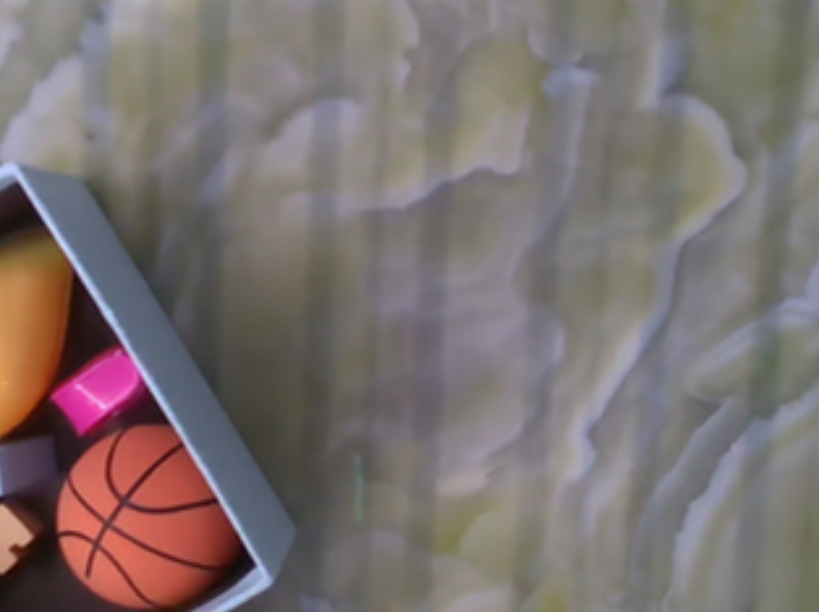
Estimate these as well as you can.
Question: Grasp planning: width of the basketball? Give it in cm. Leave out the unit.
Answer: 5.0

